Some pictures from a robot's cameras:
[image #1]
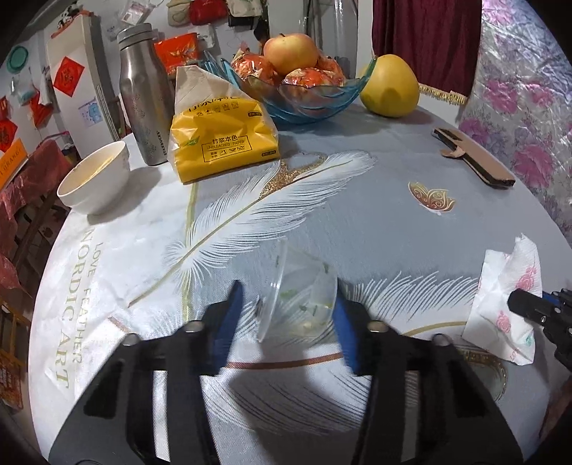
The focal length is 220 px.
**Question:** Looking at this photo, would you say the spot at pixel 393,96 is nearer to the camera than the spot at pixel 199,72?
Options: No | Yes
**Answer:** No

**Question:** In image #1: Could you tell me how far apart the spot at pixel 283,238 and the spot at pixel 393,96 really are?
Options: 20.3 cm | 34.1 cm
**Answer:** 34.1 cm

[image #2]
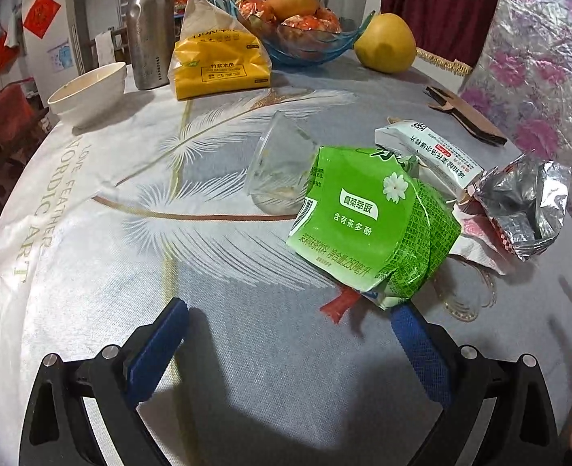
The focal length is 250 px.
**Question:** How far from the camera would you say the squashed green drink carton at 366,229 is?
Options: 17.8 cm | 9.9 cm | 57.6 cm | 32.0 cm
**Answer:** 9.9 cm

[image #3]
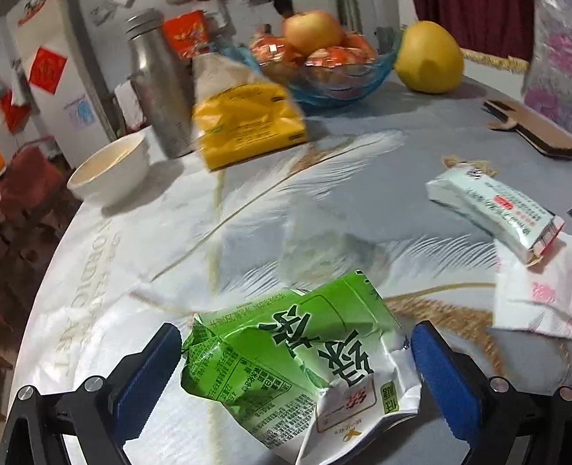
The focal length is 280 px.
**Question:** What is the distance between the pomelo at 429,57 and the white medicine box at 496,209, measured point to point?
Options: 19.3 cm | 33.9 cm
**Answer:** 33.9 cm

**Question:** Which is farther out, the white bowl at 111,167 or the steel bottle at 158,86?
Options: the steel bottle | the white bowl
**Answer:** the steel bottle

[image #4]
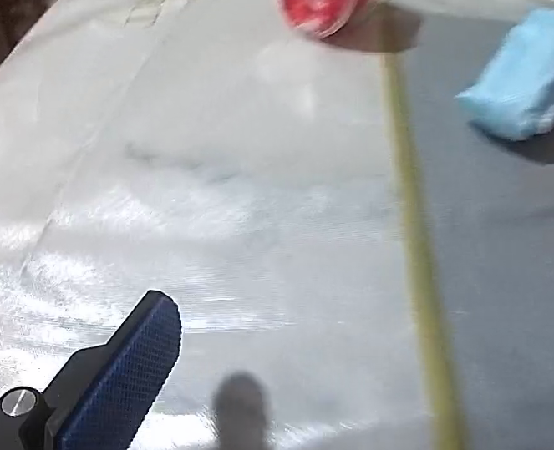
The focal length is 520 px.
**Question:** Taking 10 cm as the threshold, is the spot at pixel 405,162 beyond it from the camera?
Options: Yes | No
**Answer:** Yes

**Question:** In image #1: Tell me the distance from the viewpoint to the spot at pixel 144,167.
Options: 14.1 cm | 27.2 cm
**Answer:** 27.2 cm

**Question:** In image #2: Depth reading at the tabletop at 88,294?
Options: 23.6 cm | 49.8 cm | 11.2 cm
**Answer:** 11.2 cm

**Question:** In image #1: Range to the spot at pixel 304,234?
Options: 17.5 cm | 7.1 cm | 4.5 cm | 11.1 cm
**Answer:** 17.5 cm

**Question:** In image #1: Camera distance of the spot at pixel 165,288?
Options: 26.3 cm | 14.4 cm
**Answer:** 14.4 cm

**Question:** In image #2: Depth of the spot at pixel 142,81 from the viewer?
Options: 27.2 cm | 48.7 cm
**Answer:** 27.2 cm

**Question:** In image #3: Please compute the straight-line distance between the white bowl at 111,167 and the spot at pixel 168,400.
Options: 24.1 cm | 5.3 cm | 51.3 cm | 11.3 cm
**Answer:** 24.1 cm

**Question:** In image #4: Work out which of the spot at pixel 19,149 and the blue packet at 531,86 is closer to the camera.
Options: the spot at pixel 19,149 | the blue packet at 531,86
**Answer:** the blue packet at 531,86

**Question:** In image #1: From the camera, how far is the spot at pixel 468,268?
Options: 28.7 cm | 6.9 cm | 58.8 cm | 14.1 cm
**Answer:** 14.1 cm

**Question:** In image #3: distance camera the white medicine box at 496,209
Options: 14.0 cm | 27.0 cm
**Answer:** 14.0 cm

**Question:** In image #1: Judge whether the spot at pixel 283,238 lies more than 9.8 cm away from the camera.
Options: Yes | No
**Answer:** Yes

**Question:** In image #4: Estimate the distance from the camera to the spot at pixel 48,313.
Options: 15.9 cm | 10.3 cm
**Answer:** 15.9 cm

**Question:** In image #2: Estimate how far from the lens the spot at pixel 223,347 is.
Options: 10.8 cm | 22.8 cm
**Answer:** 10.8 cm

